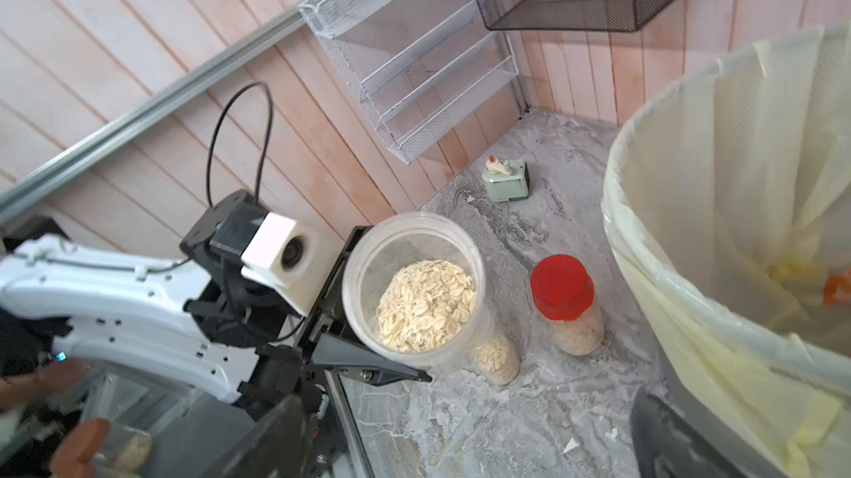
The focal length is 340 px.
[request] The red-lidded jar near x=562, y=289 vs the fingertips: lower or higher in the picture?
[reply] Higher
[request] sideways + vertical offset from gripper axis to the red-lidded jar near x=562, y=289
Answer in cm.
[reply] Right by 9.7 cm, down by 14.8 cm
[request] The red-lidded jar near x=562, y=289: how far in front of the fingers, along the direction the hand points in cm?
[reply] Roughly 24.9 cm
